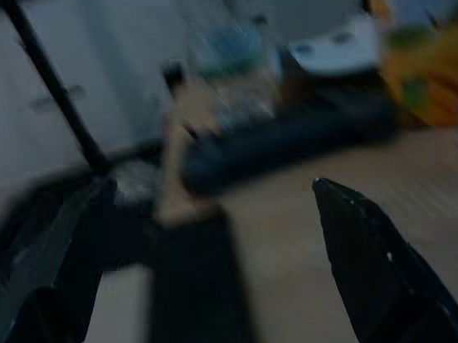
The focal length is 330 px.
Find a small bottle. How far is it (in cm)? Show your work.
Location: (227, 51)
Edges: (188, 43), (255, 26)
Span in pixels = sqrt((255 - 188)^2 + (43 - 26)^2) = 69 px
Real span ≈ 8.0 cm
Depth = focal length * real span / span in pixels = 330 * 8.0 / 69 = 38.3 cm
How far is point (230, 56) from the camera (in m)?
0.379
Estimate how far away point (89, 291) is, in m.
0.080
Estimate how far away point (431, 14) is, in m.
0.230
